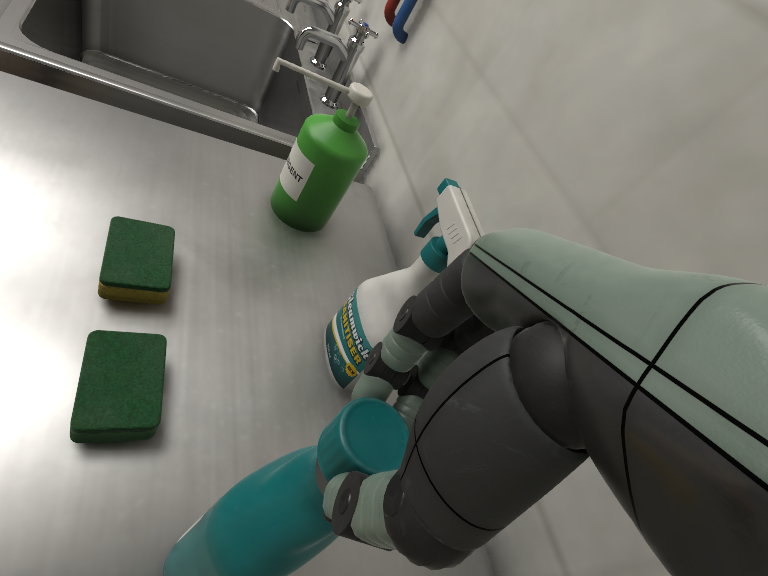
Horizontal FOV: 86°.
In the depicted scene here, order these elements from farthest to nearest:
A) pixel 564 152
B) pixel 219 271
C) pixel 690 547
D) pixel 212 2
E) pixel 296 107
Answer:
pixel 212 2
pixel 296 107
pixel 219 271
pixel 564 152
pixel 690 547

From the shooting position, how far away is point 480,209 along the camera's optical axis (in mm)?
578

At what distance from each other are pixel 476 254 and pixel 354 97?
1.514 feet

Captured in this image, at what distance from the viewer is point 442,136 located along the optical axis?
674 millimetres

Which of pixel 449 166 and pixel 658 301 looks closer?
pixel 658 301

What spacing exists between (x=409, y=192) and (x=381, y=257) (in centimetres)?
12.7

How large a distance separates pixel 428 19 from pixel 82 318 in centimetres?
73.5

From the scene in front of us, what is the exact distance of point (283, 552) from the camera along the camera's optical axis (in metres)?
0.213

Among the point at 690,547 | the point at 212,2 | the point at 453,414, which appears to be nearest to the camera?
the point at 690,547

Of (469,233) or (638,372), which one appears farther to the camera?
(469,233)

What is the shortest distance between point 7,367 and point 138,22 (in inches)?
42.89

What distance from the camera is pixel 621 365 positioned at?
0.070 metres

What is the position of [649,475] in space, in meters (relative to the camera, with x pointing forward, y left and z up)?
(0.063, -0.041, -0.029)

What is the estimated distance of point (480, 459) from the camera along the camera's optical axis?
0.298 ft

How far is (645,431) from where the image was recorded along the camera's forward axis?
0.206 ft

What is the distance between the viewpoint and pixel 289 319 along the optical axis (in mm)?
541

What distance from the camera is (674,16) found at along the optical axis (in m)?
0.394

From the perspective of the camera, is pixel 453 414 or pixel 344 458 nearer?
pixel 453 414

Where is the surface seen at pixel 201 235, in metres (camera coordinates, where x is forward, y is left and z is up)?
(0.550, 0.243, 0.070)

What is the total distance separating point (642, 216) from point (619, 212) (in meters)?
0.023

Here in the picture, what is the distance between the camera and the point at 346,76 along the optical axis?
3.034 ft

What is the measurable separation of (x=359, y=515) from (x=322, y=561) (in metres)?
0.322

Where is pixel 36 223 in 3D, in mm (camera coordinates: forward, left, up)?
(445, 375, 70)
